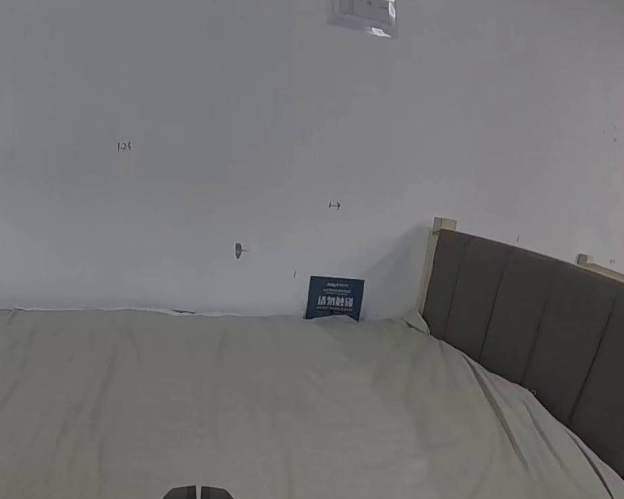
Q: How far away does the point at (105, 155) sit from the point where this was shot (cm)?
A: 96.9 cm
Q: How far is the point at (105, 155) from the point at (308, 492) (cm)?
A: 98.7 cm
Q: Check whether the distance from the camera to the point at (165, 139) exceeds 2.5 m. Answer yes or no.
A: No
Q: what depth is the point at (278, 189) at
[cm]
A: 112.0 cm
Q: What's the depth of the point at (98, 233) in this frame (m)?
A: 0.989 m
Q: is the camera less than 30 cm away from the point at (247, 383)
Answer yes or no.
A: No
